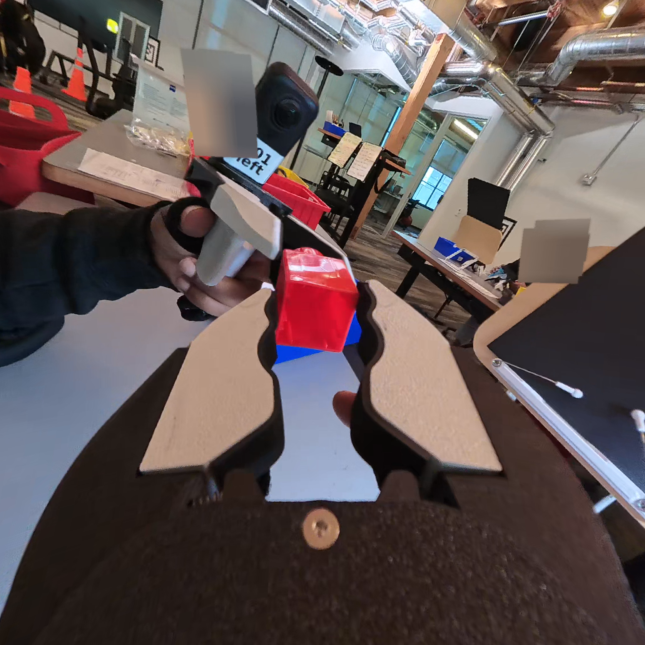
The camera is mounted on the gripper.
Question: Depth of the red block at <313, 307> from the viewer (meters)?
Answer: ~0.13 m

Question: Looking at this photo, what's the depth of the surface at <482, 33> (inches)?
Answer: ~143 in

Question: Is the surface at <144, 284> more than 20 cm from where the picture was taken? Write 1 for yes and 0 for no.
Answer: 1

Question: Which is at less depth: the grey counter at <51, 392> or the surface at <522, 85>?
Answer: The grey counter at <51, 392>

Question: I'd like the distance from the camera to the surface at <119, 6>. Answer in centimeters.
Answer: ~386 cm

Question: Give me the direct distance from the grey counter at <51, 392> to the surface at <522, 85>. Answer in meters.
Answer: ~5.44 m

